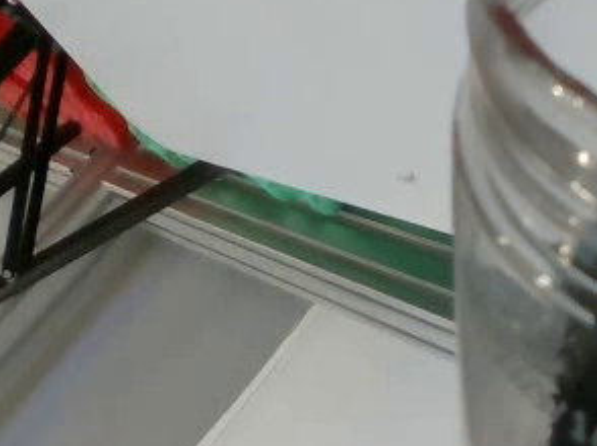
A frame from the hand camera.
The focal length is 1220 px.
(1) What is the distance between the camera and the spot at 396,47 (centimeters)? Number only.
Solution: 46.7
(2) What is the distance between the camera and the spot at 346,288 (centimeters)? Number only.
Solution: 83.9
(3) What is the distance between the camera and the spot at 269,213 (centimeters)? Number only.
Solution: 93.2
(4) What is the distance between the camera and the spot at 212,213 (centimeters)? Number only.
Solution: 98.3
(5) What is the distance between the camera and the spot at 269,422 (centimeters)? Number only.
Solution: 86.4
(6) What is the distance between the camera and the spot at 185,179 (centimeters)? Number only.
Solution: 79.7
